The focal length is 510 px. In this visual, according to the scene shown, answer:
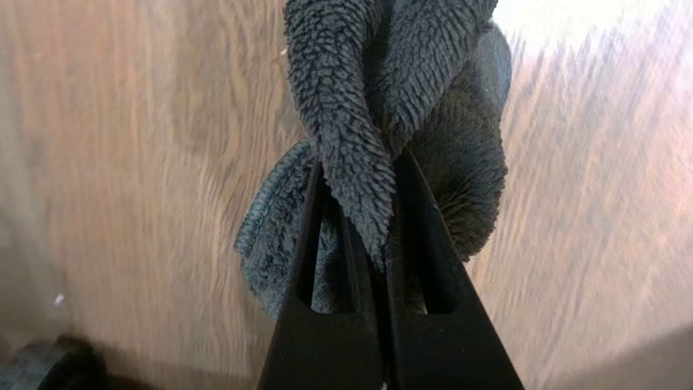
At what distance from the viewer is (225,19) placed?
365mm

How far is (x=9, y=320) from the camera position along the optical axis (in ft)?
1.792

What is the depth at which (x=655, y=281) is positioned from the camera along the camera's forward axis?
1.455 ft

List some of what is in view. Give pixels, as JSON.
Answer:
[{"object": "cloth", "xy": [384, 47]}]

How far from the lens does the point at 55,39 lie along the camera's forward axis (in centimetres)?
38.4

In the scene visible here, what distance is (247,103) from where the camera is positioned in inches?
15.56

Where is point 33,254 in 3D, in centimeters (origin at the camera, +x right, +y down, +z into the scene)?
(-31.9, 6.0, 49.5)

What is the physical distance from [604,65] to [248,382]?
45.3 centimetres

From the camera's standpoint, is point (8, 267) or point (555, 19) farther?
point (8, 267)

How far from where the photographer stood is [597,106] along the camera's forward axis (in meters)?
0.374

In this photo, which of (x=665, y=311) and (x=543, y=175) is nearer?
(x=543, y=175)

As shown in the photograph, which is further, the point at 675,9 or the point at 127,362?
the point at 127,362

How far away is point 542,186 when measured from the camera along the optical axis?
409 millimetres

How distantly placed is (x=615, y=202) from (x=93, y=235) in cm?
46.4

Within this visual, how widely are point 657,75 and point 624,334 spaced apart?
0.242m

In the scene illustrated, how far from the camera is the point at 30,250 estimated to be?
49.3 cm

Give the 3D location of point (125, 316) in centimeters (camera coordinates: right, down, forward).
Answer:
(-23.3, 12.7, 52.1)

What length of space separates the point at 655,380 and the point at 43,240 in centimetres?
61.0
